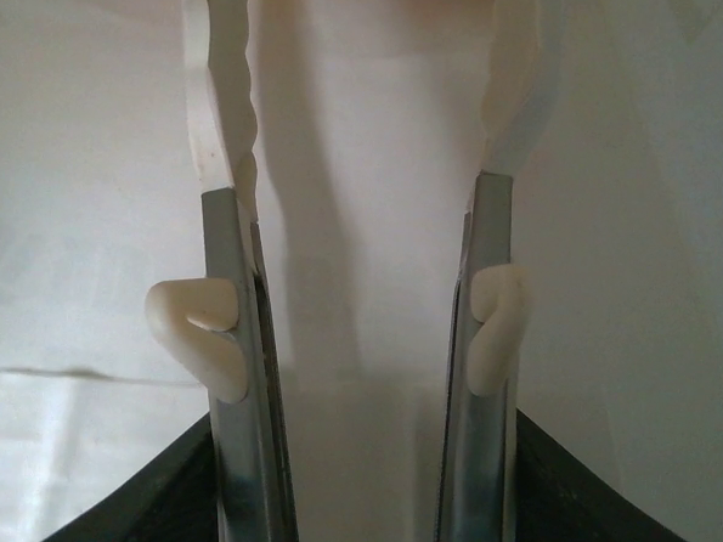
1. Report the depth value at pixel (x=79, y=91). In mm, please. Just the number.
163
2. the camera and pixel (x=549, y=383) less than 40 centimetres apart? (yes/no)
Yes
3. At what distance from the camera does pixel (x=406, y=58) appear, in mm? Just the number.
181
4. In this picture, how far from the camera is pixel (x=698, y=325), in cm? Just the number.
19.5
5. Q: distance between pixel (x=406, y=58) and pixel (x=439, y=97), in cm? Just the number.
1.9
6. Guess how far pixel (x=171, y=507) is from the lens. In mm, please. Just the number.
69
